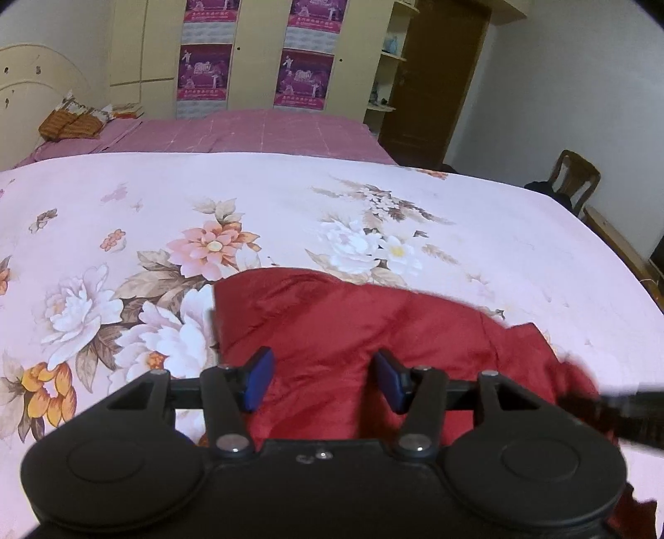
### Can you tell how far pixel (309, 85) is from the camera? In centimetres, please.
194.9

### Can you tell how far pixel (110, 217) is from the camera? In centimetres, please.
30.1

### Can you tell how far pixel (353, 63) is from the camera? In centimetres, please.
187.1

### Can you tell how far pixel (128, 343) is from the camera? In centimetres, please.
19.5

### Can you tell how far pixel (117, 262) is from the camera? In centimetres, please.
25.2

